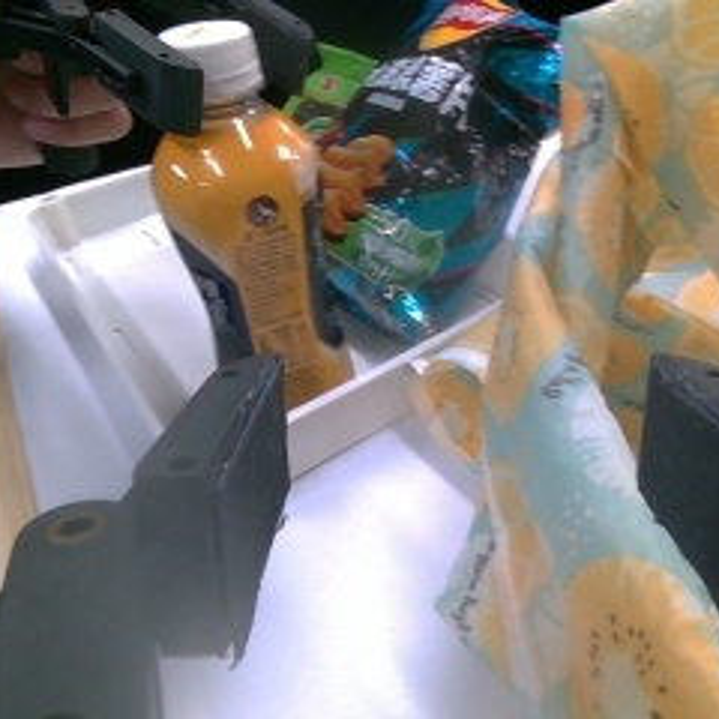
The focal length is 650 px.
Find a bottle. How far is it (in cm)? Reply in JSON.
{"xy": [232, 172], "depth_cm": 21.8}
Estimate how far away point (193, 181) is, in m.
0.217
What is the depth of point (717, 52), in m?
0.193
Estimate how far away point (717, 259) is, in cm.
25.3
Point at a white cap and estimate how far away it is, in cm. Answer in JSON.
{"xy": [214, 40], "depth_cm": 20.6}
